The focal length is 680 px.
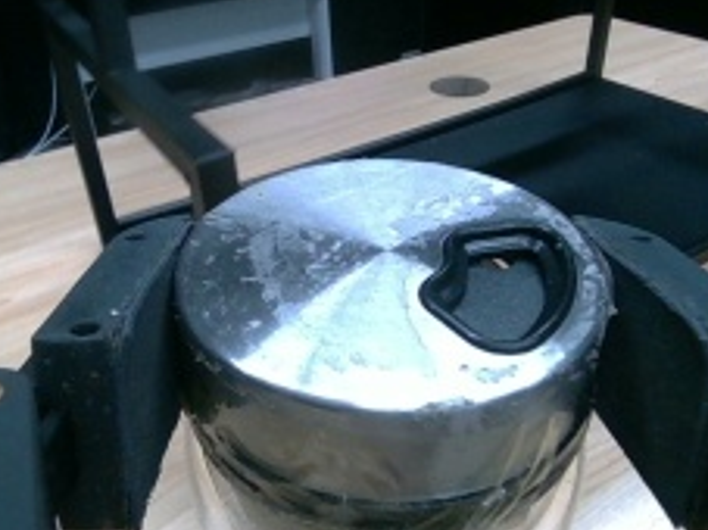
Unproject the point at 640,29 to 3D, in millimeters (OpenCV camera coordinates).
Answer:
(268, -222, 641)

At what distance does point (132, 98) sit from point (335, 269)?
0.13 m

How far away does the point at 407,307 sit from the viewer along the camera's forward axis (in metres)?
0.06

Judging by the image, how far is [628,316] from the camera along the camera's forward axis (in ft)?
0.27

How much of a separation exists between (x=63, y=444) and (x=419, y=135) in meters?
0.38

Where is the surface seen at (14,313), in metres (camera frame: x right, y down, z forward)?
(-0.156, 0.022, 0.303)

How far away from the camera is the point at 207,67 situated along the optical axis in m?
2.04

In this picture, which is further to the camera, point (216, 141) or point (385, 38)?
point (385, 38)

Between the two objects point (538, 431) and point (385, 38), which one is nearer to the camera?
point (538, 431)

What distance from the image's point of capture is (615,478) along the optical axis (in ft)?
0.72

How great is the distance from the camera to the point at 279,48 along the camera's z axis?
7.004 ft

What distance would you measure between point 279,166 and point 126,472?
366 millimetres

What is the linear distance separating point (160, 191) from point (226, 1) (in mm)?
1658

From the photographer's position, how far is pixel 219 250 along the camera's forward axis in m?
0.07

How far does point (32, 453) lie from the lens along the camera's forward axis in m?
0.06

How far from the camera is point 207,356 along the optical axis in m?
0.06

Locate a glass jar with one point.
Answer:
(354, 263)

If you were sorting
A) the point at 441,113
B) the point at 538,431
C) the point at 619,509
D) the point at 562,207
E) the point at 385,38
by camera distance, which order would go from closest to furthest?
1. the point at 538,431
2. the point at 619,509
3. the point at 562,207
4. the point at 441,113
5. the point at 385,38
